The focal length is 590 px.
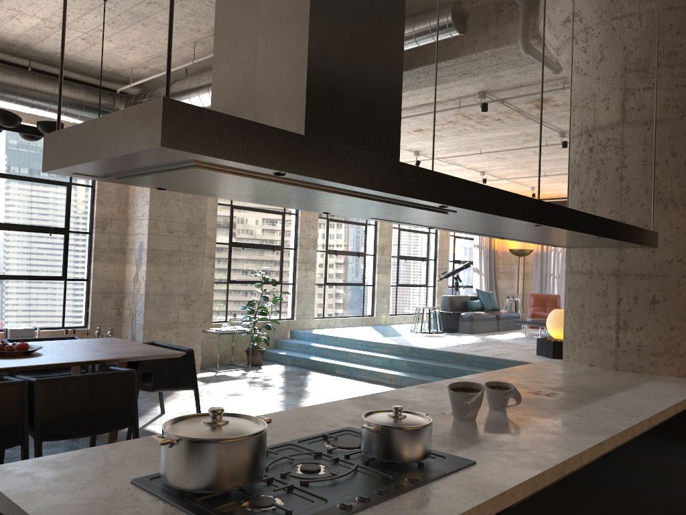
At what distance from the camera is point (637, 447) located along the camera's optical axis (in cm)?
232

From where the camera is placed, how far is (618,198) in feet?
12.3

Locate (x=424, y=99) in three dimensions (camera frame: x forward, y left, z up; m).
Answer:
(7.29, -1.00, 1.94)

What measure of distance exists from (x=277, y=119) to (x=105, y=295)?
7.26 meters

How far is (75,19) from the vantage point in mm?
5636

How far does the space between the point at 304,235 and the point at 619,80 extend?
7.42 meters

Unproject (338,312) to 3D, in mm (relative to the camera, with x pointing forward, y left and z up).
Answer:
(11545, 85, -1061)

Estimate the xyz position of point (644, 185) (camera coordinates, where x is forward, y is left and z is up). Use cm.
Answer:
(366, -185, 44)

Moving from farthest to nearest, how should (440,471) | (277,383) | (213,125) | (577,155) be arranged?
(277,383)
(577,155)
(440,471)
(213,125)

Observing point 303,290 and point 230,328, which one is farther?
point 303,290

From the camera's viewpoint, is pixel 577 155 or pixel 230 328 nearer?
pixel 577 155

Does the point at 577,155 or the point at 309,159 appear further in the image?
the point at 577,155

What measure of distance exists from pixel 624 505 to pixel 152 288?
22.1 ft

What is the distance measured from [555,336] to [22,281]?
6.95 meters

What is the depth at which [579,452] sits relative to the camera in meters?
1.88

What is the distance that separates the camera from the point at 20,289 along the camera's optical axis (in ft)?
24.0

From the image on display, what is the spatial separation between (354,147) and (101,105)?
21.5ft

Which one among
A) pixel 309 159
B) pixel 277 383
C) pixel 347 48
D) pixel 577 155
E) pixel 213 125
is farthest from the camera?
pixel 277 383

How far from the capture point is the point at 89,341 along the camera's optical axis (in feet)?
18.2

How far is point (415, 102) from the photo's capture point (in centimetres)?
745

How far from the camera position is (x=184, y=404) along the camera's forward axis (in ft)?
21.1

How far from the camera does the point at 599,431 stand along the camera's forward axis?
2167 millimetres

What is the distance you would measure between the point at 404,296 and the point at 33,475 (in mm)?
11812
